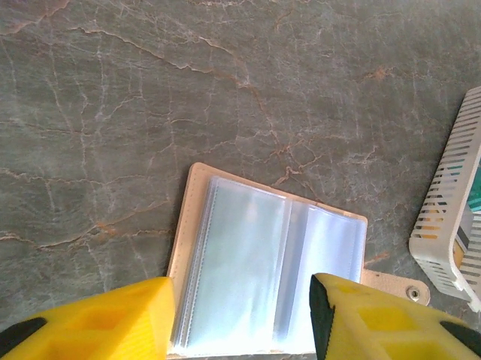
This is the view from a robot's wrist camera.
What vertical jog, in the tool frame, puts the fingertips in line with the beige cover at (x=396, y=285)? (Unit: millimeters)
down 127
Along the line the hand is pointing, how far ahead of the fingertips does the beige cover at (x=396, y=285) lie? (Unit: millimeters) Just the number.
129
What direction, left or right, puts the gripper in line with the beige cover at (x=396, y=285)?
right
